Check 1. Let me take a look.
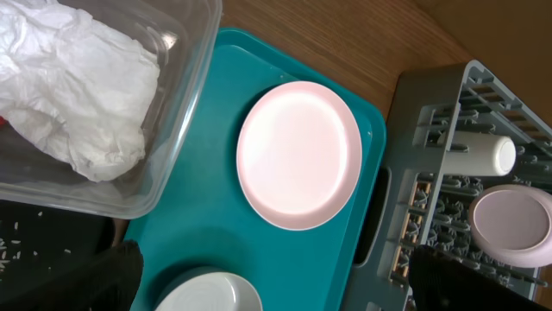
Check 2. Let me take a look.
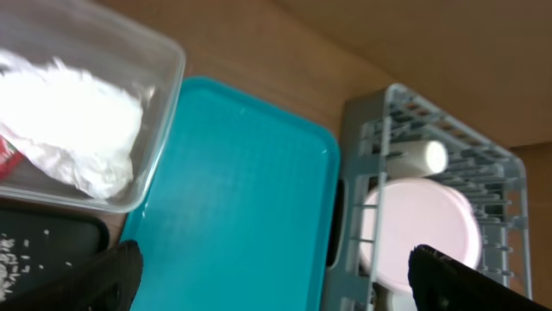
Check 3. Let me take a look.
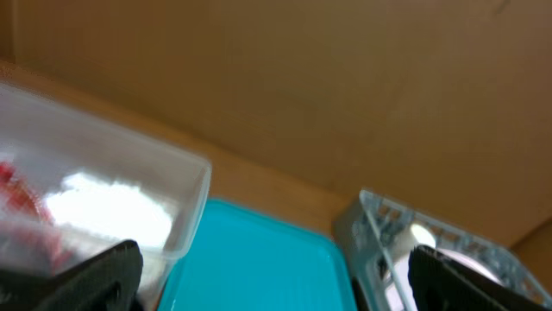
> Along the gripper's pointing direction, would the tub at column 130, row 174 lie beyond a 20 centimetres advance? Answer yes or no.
Yes.
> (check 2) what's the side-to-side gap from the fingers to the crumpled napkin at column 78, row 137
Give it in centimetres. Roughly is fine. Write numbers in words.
Twenty-two centimetres left.
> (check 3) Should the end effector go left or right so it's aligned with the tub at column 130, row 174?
Left.
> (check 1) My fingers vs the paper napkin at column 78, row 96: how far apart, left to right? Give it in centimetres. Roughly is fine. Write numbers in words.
Sixteen centimetres left.
